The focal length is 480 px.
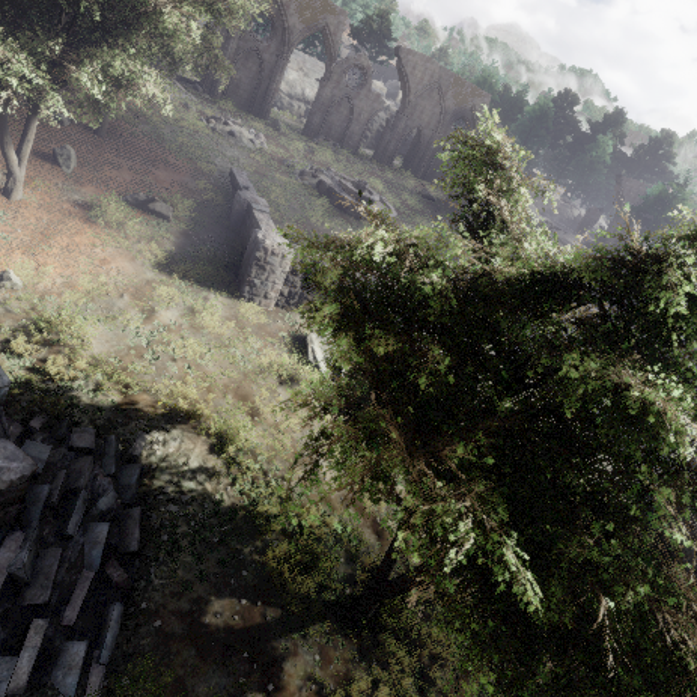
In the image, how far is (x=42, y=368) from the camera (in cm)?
1182

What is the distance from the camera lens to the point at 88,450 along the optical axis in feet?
34.6

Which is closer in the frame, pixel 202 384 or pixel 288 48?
pixel 202 384

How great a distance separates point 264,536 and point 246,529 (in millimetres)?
424

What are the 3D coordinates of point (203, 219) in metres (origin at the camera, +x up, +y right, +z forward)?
(5.61, -6.06, 20.50)

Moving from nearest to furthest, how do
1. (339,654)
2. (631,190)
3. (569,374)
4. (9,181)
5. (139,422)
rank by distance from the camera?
(569,374) → (339,654) → (139,422) → (9,181) → (631,190)

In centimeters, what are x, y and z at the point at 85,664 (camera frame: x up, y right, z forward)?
(-478, -400, 821)

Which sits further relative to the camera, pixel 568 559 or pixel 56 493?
pixel 56 493

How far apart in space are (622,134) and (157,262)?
78.2m

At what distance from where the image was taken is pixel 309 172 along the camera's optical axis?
3002cm

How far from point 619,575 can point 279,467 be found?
8941mm

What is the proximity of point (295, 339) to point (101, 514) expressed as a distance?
30.7ft

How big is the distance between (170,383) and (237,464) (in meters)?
2.85

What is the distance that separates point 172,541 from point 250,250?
1038 centimetres

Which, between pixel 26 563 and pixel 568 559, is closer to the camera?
pixel 568 559

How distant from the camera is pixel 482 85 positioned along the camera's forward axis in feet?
198

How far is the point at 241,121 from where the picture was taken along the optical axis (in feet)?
109

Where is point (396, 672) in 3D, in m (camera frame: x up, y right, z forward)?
(-6.29, 1.00, 10.05)

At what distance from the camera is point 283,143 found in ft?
111

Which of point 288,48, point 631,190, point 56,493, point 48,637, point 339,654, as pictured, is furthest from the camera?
point 631,190

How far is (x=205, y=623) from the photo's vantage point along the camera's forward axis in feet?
30.2

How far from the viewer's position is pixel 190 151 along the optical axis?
24583mm

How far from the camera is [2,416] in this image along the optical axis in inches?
326
